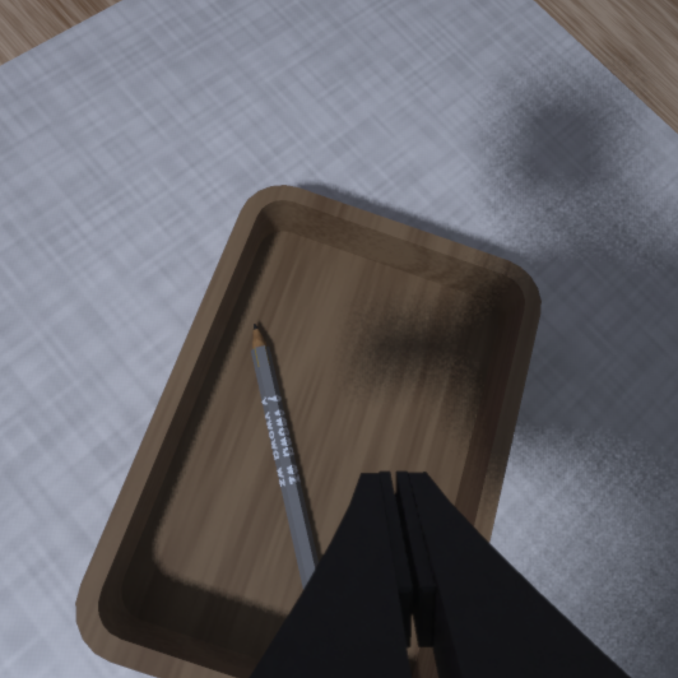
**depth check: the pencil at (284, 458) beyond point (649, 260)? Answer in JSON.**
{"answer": false}

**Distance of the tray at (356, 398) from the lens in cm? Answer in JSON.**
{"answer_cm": 21.1}

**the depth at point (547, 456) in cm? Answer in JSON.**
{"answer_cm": 21.6}

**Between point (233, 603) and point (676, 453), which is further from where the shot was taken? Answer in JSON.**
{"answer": "point (676, 453)"}

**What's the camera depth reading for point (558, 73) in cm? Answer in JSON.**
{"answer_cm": 26.8}

